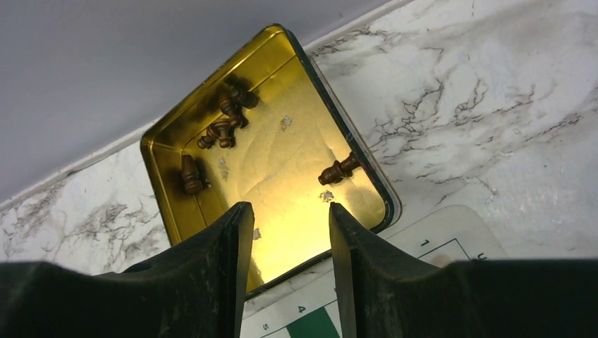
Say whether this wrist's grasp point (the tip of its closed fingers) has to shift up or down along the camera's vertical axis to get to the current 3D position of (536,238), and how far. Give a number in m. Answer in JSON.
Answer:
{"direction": "down", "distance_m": 0.024}

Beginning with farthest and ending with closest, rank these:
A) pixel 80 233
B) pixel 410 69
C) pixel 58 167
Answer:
pixel 58 167 > pixel 80 233 > pixel 410 69

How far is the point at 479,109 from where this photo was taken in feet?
0.698

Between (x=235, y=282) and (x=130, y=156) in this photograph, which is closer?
(x=235, y=282)

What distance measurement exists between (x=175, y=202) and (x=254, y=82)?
13.2 cm

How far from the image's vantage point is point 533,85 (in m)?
0.201

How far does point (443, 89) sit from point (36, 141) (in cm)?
42.9

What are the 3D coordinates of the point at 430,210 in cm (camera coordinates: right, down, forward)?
(9.3, 2.8, 21.8)

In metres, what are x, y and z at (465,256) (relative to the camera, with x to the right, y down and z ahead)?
(0.111, 0.058, 0.204)

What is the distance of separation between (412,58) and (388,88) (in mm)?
29

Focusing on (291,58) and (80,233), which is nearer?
(291,58)

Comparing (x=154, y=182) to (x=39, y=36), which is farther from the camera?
(x=154, y=182)

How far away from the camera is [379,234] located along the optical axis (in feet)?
0.755

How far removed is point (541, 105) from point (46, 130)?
0.456 meters

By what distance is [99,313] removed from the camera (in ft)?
0.139

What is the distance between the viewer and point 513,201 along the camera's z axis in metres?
0.198

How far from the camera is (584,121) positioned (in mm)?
187

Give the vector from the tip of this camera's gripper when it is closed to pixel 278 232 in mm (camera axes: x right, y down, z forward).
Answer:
(-14, 35, 118)

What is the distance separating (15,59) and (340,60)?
9.98 inches

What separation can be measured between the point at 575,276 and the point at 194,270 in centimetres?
6.8

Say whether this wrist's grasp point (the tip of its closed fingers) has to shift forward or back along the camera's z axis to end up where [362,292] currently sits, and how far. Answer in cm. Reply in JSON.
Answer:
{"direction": "back", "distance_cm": 8.1}

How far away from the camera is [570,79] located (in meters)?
0.193

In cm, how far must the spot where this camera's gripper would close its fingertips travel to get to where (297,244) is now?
11.7

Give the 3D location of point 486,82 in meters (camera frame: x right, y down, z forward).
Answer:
(0.131, -0.062, 0.213)

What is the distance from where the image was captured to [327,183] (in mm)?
241

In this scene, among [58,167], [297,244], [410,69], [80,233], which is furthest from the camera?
[58,167]

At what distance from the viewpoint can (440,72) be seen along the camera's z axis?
227mm
